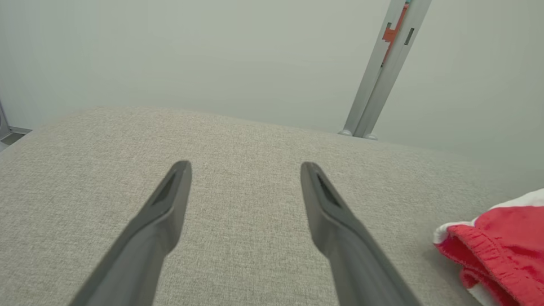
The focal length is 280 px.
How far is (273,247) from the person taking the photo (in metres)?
0.214

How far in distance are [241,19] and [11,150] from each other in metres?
0.497

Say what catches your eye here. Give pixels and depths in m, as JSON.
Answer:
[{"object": "pale wall", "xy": [186, 35], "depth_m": 0.618}]

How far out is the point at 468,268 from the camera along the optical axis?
0.684ft

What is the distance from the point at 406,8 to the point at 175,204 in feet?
2.229

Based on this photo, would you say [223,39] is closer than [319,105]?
Yes

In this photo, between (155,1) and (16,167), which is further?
(155,1)

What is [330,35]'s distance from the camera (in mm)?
623

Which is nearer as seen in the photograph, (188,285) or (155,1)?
(188,285)

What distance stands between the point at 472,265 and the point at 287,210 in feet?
0.450

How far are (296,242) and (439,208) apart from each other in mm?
167

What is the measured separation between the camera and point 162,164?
27.3 cm

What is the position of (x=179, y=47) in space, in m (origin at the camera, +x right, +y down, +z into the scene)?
(-0.219, -0.252, 0.631)

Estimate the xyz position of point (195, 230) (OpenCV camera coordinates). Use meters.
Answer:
(-0.061, 0.062, 0.213)

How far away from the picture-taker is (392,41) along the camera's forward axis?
633 mm

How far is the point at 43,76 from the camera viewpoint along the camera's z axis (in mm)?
661

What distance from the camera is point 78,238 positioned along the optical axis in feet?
0.611

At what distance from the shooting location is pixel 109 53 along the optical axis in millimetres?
635
